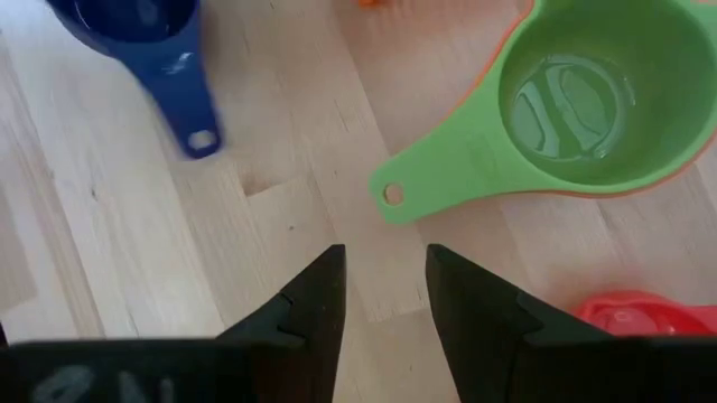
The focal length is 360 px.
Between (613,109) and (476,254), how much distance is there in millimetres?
98

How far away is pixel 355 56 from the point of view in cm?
21.4

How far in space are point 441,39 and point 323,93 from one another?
74 mm

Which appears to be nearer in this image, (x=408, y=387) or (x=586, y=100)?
(x=586, y=100)

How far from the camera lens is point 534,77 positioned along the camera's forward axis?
18.1cm

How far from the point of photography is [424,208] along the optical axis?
0.16 meters

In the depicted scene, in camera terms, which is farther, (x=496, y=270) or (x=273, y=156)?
(x=273, y=156)

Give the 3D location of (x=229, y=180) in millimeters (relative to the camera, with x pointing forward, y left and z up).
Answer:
(234, 83, 13)

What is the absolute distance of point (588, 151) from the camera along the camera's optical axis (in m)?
0.18

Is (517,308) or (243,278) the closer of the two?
(517,308)

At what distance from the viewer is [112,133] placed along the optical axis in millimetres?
253

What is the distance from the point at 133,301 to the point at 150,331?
24mm

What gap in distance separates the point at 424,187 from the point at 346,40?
0.363 feet

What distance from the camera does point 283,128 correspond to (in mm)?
225

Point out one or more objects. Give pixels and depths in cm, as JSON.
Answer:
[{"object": "green cup", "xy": [583, 102], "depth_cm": 17.8}, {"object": "red cup", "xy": [639, 317], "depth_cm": 16.3}]

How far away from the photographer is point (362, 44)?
8.40 inches

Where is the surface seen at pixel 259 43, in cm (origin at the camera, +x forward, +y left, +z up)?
(22.7, 6.2, 9.9)

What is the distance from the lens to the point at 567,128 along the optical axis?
18.3 centimetres
